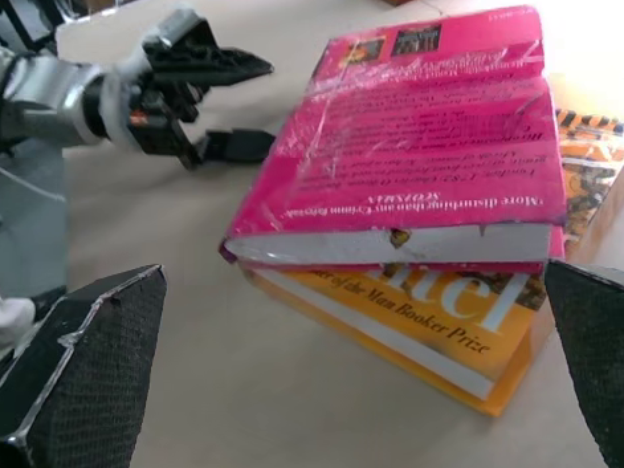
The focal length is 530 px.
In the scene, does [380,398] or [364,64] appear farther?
[364,64]

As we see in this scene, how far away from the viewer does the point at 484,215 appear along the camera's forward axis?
199 millimetres

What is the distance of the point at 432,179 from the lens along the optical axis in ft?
0.731

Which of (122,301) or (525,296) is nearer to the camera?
(122,301)

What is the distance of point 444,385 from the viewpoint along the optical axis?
204mm

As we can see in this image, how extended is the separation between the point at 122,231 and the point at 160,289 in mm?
269

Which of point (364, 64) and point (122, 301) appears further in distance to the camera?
point (364, 64)

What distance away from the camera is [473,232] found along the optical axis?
0.657 ft

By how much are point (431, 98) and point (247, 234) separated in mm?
119

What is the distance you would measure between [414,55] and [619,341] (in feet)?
0.857

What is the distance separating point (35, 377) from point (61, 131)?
337 mm

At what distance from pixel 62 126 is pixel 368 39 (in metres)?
0.217

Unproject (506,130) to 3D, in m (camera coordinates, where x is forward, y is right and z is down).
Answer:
(0.231, 0.087, -0.046)

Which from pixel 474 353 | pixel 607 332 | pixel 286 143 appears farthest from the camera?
pixel 286 143

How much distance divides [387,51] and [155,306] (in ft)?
0.896

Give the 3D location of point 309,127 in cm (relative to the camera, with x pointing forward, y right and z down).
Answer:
(28.7, -0.1, -5.9)

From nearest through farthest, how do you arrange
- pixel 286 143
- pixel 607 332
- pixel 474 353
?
pixel 607 332 → pixel 474 353 → pixel 286 143

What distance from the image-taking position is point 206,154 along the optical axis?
0.375 meters

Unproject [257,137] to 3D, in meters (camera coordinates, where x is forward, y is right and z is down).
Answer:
(0.373, -0.039, -0.070)

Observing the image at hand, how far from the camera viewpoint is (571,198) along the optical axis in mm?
227

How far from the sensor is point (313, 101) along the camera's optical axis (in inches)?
12.16

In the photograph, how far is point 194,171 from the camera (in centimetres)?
37.5

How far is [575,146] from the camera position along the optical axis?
249 mm
